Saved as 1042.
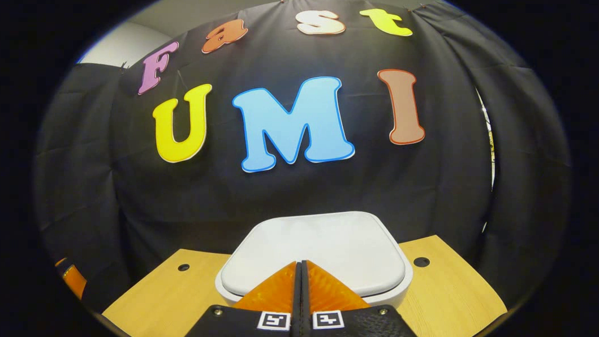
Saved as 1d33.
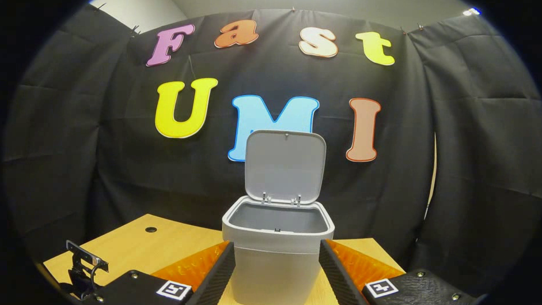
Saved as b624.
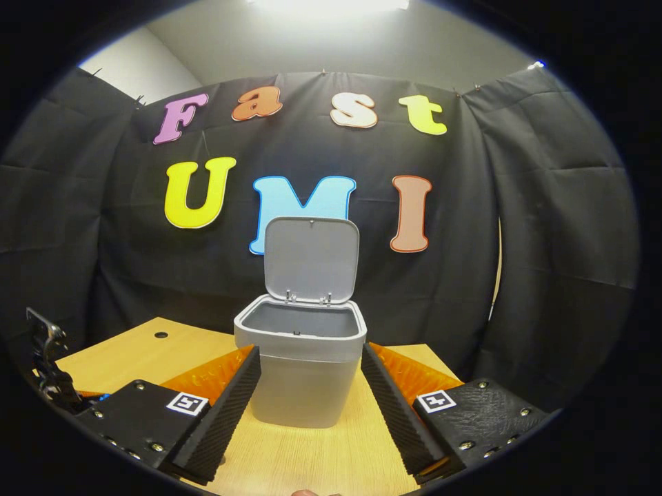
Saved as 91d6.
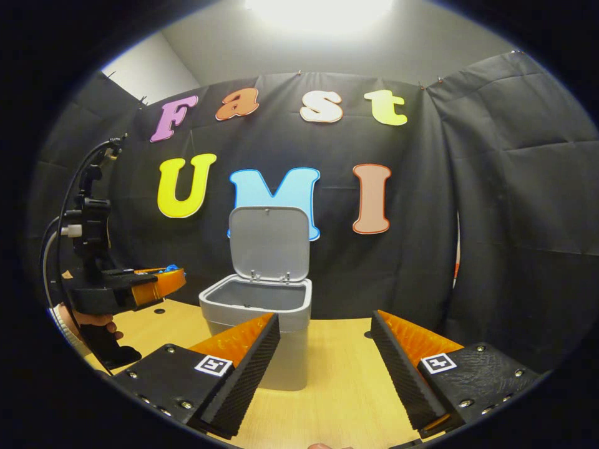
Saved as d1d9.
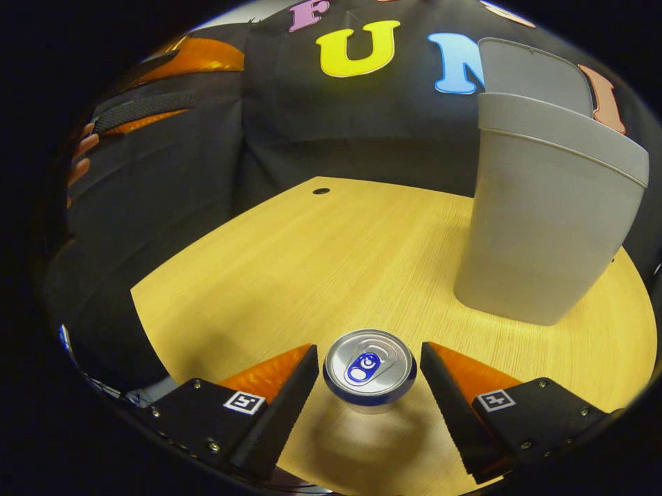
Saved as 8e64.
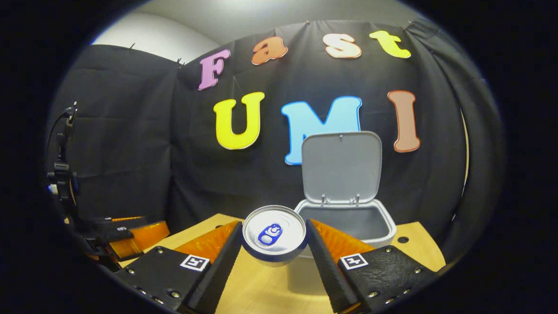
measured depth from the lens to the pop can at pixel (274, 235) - 4.7 in
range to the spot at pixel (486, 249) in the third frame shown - 27.1 in
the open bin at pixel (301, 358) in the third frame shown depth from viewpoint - 10.5 in
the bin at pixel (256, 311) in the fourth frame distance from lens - 10.9 in
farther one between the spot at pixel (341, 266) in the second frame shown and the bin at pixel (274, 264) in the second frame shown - the bin at pixel (274, 264) in the second frame shown
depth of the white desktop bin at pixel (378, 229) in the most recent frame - 9.6 in
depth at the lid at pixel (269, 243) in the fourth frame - 18.1 in
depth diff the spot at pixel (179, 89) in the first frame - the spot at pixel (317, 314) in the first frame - 19.1 in
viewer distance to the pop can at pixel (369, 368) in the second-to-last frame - 4.7 in
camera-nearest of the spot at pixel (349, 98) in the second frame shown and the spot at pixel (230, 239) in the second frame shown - the spot at pixel (230, 239) in the second frame shown
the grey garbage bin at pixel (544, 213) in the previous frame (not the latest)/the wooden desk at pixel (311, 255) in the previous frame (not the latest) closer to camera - the grey garbage bin
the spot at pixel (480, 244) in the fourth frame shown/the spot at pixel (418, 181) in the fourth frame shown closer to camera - the spot at pixel (480, 244) in the fourth frame shown
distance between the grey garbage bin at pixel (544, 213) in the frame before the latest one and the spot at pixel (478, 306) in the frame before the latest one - 6.8 in
